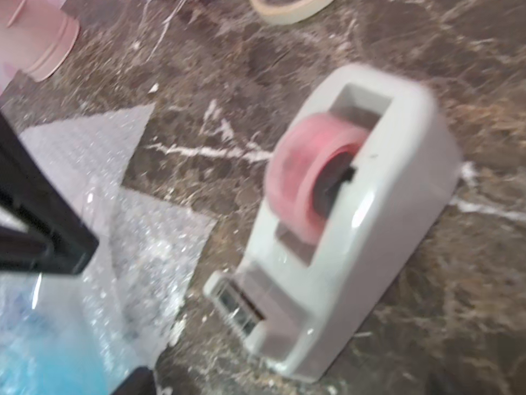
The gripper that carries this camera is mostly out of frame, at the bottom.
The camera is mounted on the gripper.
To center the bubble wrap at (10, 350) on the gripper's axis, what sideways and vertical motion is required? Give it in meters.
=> left 0.14; down 0.06
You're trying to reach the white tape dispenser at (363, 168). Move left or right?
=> right
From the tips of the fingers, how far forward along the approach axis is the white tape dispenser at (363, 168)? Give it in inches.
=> 2
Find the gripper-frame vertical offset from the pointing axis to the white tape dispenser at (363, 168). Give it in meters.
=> up 0.03
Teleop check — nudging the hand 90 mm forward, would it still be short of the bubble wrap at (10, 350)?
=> Nope.
